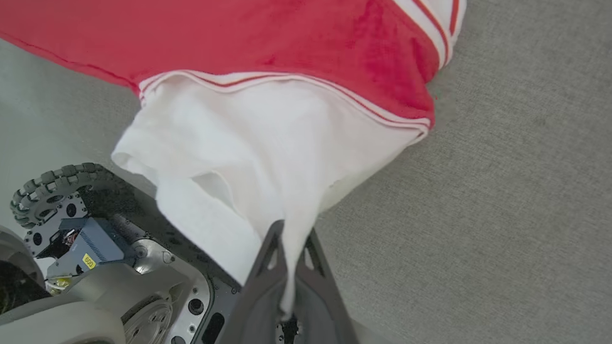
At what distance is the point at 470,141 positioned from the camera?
7.31 inches

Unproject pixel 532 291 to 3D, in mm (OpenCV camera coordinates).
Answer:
(133, 70, 180)

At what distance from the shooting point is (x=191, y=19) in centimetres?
21.7

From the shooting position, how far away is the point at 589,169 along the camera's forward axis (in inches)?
6.74

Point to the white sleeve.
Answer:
[245, 146]

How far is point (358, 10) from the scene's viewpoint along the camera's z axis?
18.5cm

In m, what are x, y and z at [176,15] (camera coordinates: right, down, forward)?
(-0.094, -0.113, 0.221)

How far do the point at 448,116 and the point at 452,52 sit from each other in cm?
3.7

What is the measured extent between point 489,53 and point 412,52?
0.048 meters

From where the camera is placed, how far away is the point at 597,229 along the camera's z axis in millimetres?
171

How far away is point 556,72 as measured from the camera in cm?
17.4

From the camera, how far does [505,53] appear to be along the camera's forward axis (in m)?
0.180

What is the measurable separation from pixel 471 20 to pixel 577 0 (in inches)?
2.18

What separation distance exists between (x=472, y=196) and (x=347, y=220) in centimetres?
7.7

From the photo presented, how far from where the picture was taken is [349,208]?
0.686 ft
